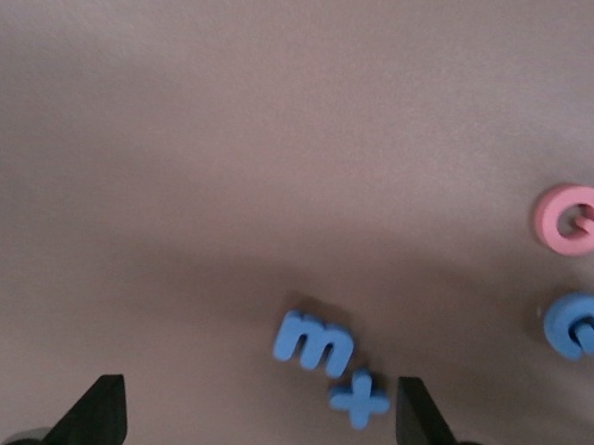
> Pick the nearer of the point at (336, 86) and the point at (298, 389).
point at (336, 86)
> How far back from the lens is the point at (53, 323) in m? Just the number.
0.22
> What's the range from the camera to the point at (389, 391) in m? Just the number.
0.24
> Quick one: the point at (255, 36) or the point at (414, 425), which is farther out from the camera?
point at (255, 36)
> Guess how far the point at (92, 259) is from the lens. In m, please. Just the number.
0.22
